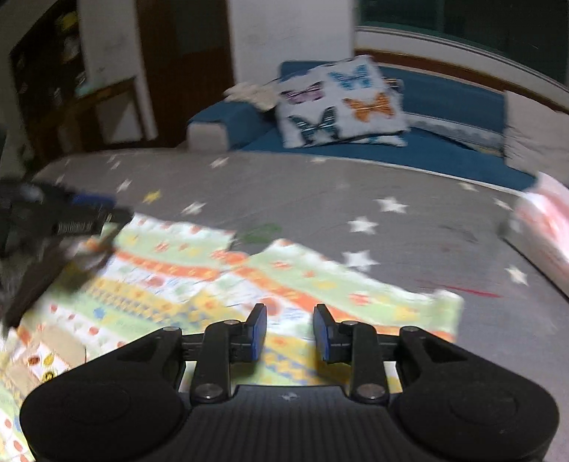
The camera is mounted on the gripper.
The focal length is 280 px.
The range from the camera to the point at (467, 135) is 1260 mm.
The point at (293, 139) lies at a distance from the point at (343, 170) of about 934 mm.
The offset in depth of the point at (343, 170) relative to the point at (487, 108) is -812 mm.
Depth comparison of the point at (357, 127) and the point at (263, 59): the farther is the point at (263, 59).
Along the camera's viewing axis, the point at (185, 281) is 206 mm out.
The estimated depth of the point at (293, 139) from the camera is 1202 mm.
